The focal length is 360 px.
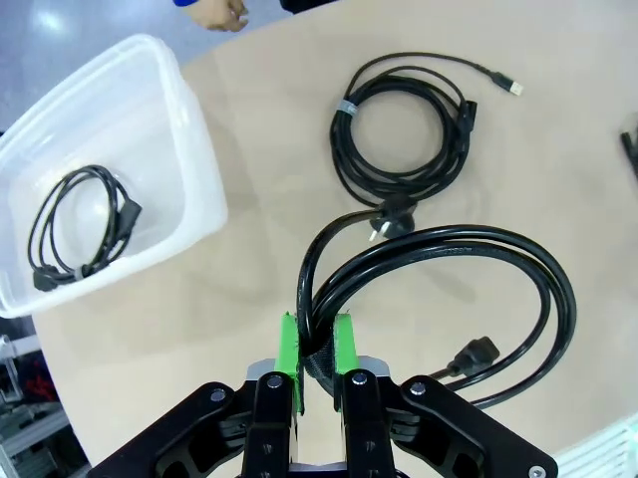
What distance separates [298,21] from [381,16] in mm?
95

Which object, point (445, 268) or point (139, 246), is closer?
point (445, 268)

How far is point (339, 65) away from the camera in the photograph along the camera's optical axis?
355 mm

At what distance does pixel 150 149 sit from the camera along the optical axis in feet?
1.251

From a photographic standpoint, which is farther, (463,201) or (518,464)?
(463,201)

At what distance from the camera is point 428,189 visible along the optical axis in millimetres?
338

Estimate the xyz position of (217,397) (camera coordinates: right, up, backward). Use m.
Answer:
(-0.029, -0.045, -0.098)

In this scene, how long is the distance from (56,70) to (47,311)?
1.867m

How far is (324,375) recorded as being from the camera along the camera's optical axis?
156 millimetres

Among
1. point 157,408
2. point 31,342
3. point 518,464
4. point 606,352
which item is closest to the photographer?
point 518,464

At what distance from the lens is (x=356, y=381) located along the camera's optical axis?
0.104m

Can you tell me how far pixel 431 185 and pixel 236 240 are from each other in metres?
0.207

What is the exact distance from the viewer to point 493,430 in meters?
0.080

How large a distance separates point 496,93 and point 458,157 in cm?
9.6

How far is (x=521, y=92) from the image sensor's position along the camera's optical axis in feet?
1.067

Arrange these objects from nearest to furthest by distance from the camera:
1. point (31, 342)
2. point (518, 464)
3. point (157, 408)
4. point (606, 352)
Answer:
1. point (518, 464)
2. point (606, 352)
3. point (157, 408)
4. point (31, 342)

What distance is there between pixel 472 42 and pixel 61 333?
65.7 cm

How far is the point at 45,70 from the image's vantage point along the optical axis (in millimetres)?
1503

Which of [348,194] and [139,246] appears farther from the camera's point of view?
[139,246]

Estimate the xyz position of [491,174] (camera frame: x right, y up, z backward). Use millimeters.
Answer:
(178, 73, -335)

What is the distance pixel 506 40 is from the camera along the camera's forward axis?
12.77 inches

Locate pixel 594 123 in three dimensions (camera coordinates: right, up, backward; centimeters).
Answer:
(31.9, 14.1, -31.1)

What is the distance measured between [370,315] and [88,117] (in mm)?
393
